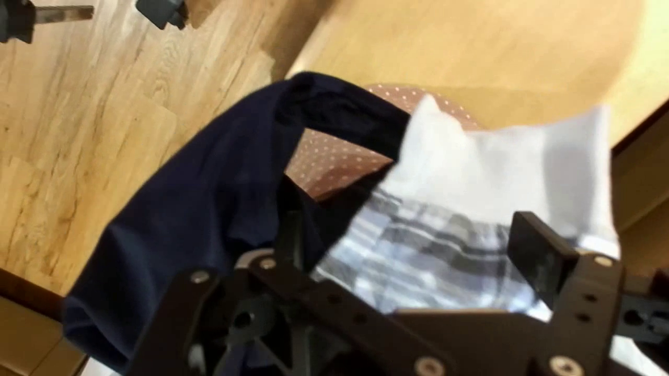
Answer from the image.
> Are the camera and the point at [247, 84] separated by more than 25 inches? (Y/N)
Y
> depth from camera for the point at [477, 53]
Roughly 22.7 inches from the viewpoint.
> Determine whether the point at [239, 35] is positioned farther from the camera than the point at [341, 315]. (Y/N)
Y
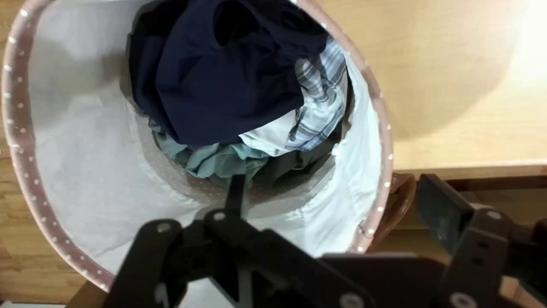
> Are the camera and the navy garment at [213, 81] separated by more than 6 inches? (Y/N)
Y
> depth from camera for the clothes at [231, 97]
Roughly 12.8 inches from the viewpoint.
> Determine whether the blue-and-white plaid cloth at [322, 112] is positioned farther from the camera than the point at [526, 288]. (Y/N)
Y
